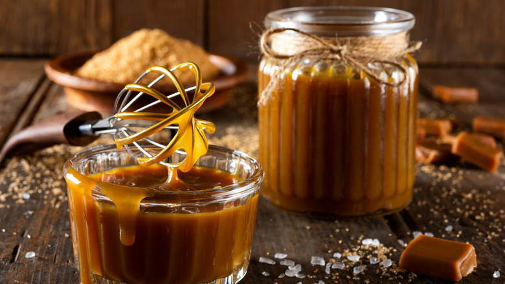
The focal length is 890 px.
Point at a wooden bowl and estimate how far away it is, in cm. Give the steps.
Pixel: (110, 91)
Endpoints: (48, 77), (242, 81)
Apparent size = sqrt((242 - 48)**2 + (81 - 77)**2) = 194 px
True size ~ 12.5 cm
Depth = focal length * true size / apparent size = 890 * 12.5 / 194 = 57.3 cm
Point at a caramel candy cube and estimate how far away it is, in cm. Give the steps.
Pixel: (439, 258)
Endpoints: (401, 254), (476, 262)
Apparent size = sqrt((476 - 401)**2 + (262 - 254)**2) = 75 px
True size ~ 3.1 cm
Depth = focal length * true size / apparent size = 890 * 3.1 / 75 = 36.8 cm
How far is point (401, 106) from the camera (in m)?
0.419
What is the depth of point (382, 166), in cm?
42.0
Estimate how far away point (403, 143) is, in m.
0.426
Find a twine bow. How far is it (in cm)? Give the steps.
Pixel: (340, 52)
Endpoints: (263, 54), (420, 46)
Apparent size = sqrt((420 - 263)**2 + (54 - 46)**2) = 157 px
True size ~ 7.2 cm
Depth = focal length * true size / apparent size = 890 * 7.2 / 157 = 40.8 cm
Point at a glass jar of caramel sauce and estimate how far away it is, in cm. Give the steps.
Pixel: (338, 109)
Endpoints: (336, 6), (340, 214)
Apparent size = sqrt((340 - 336)**2 + (214 - 6)**2) = 208 px
True size ~ 9.7 cm
Depth = focal length * true size / apparent size = 890 * 9.7 / 208 = 41.5 cm
